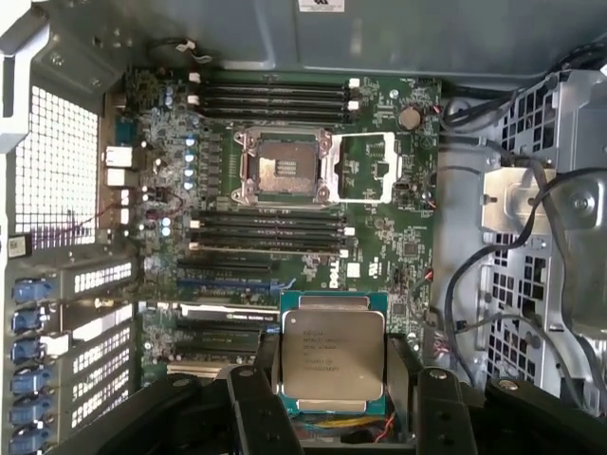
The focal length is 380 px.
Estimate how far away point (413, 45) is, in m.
0.298
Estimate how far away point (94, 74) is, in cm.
28.6
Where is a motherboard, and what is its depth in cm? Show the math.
Location: (285, 180)
Endpoints: (134, 220), (431, 226)
Size in pixels = √((431 - 134)² + (226 - 220)²) = 297 px
True size ≈ 28.7 cm
Depth = focal length · true size / size in pixels = 380 · 28.7 / 297 = 36.7 cm
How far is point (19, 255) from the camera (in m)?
0.228
